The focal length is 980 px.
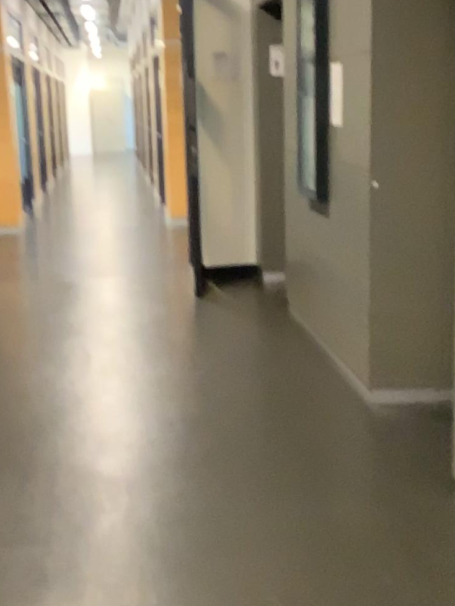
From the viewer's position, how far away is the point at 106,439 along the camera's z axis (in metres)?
4.24

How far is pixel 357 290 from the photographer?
4572 mm

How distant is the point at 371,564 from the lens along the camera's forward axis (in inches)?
119

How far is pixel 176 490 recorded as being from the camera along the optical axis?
3.66 m

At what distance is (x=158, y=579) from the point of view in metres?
2.97

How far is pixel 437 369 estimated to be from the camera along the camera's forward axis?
4.51m

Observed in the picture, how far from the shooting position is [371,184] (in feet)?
14.4

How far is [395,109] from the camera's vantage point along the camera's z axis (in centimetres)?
432

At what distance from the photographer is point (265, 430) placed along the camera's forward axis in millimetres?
4296
